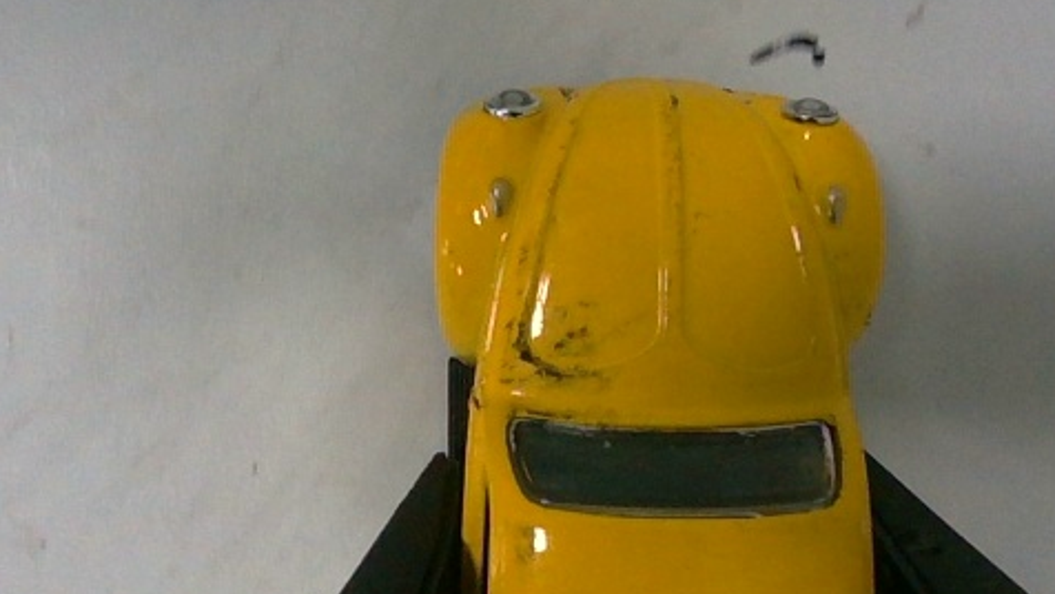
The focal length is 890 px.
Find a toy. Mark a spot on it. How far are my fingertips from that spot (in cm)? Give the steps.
Where the fingertips would meet: pixel (599, 477), depth ~ 10.0 cm
Toy: pixel (663, 470), depth ~ 7.7 cm
Forward = object depth - fingertip depth = 7.7 - 10.0 = -2.3 cm
Right of the fingertips ~ 0.4 cm
Down from the fingertips ~ -0.6 cm
Total distance = sqrt(forward**2 + right**2 + down**2) = sqrt((-2.3)**2 + 0.4**2 + (-0.6)**2) = 2.4 cm
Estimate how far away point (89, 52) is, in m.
0.105
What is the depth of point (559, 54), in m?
0.108
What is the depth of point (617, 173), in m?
0.083
